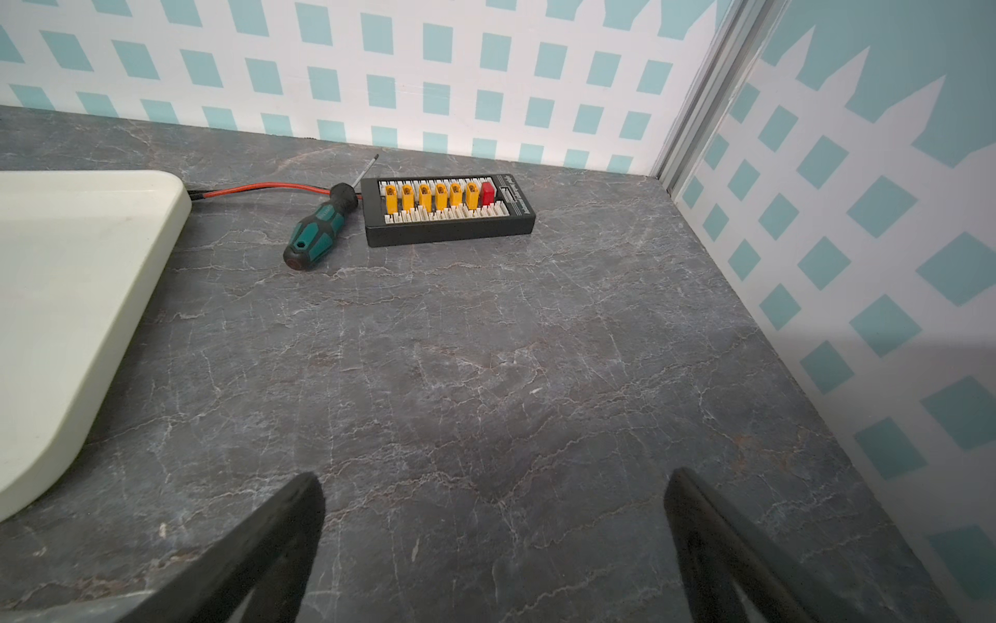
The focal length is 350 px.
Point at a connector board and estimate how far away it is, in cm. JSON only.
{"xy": [468, 206], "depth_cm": 31.6}
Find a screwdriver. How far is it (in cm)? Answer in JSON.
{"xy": [313, 239], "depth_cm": 24.7}
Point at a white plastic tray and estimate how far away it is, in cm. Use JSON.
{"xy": [88, 228], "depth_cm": 25.0}
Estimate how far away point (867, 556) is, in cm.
18.3
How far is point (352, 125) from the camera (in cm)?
42.1
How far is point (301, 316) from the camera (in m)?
0.23
